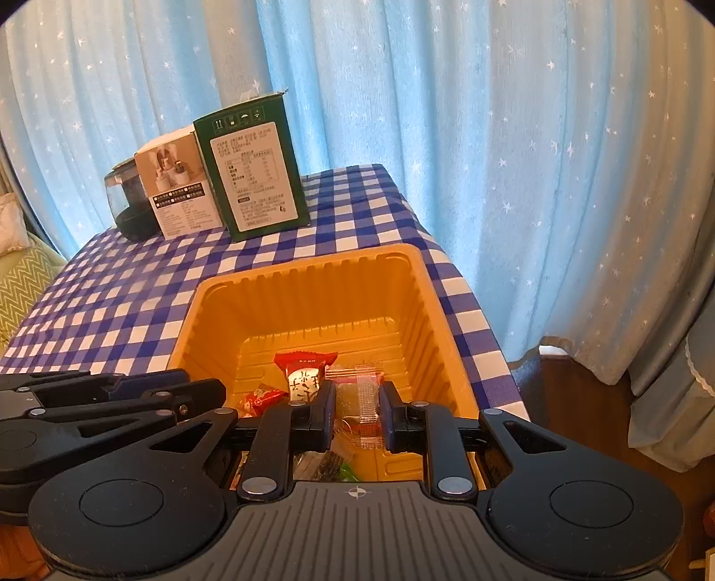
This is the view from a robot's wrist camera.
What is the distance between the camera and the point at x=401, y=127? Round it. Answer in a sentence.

The point at x=401, y=127 appears at a camera distance of 0.67 meters.

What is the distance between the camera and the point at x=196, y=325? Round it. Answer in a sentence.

The point at x=196, y=325 appears at a camera distance of 0.27 meters.

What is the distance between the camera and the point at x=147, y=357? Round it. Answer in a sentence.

The point at x=147, y=357 appears at a camera distance of 0.33 meters.

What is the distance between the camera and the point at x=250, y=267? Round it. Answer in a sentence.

The point at x=250, y=267 appears at a camera distance of 0.42 meters.

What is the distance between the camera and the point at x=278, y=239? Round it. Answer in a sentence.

The point at x=278, y=239 appears at a camera distance of 0.48 meters.

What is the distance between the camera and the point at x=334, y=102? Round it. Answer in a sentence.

The point at x=334, y=102 appears at a camera distance of 0.61 meters.

